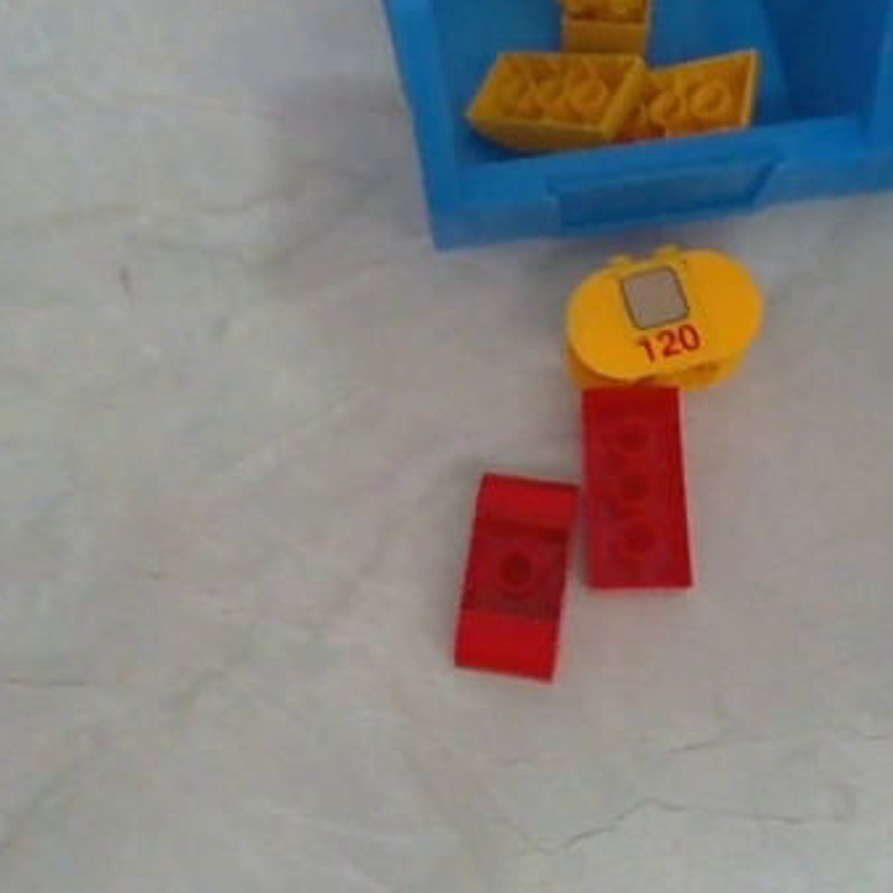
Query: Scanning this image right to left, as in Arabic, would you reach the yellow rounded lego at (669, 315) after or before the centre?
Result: before
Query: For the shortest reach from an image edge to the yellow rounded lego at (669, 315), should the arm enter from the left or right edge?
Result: right
